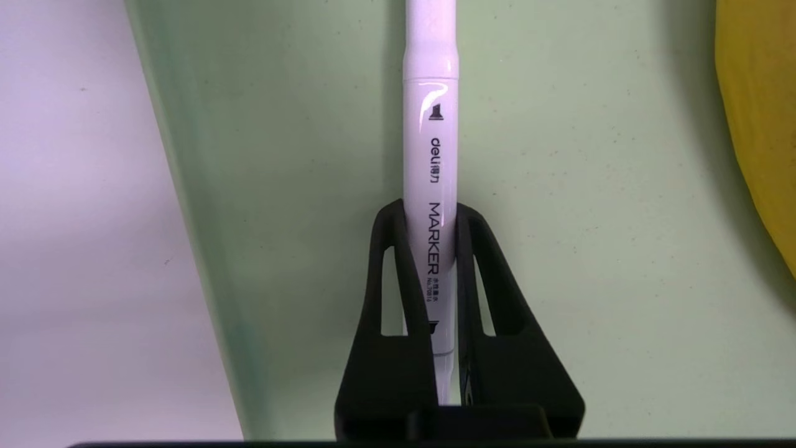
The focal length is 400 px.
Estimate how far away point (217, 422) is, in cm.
14.8
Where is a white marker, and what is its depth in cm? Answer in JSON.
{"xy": [432, 53], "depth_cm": 13.6}
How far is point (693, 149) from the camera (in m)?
0.12
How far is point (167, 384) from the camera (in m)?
0.15
